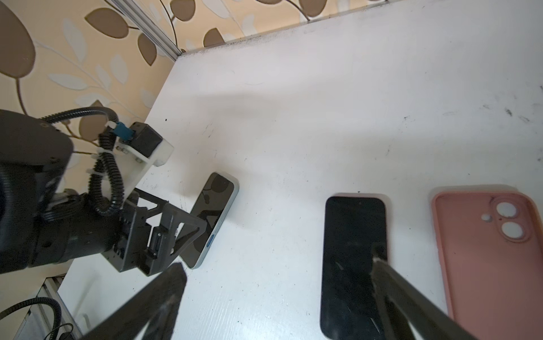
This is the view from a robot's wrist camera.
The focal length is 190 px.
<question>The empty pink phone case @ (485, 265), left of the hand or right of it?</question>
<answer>right</answer>
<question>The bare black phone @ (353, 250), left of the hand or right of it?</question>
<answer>right</answer>
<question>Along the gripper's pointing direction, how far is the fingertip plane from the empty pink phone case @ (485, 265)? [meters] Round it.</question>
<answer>0.06</answer>
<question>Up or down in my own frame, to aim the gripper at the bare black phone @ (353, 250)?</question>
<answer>down</answer>
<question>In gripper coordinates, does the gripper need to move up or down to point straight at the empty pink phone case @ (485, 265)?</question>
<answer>down</answer>
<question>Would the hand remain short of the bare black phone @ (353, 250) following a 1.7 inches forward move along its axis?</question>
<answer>Yes.</answer>
